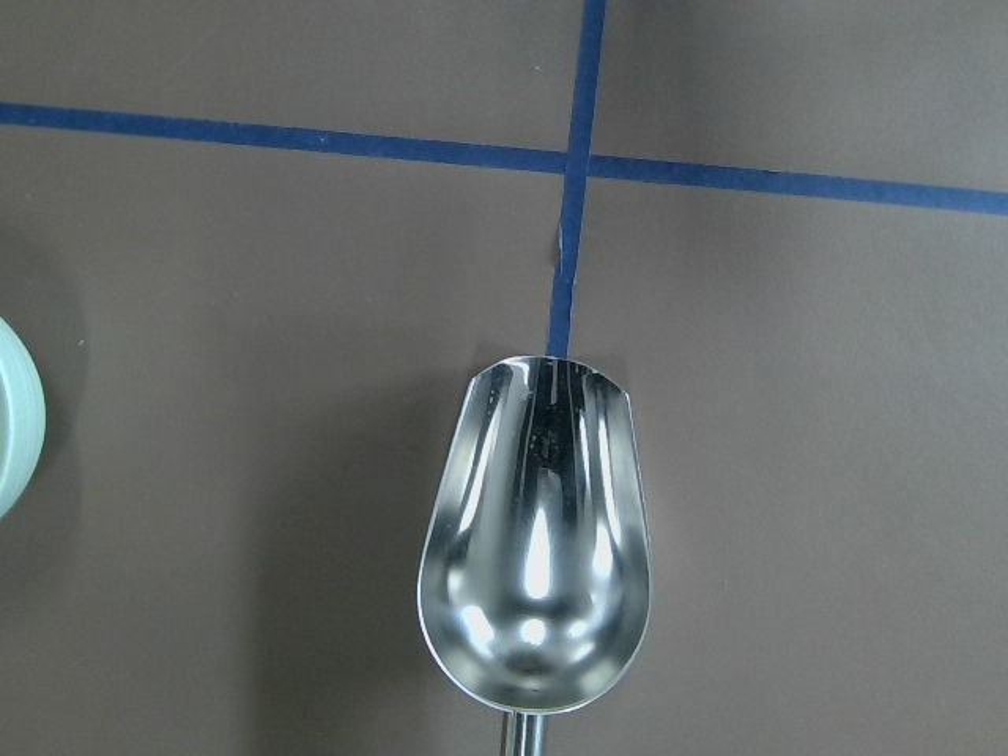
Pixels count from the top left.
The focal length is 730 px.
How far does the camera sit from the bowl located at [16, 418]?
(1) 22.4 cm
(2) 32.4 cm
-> 2
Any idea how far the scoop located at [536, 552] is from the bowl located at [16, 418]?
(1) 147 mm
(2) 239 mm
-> 2
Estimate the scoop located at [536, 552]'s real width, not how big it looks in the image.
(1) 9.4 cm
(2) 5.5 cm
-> 1
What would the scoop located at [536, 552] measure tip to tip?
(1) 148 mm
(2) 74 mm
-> 1
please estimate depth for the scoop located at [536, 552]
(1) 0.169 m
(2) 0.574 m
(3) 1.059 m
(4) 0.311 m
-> 4
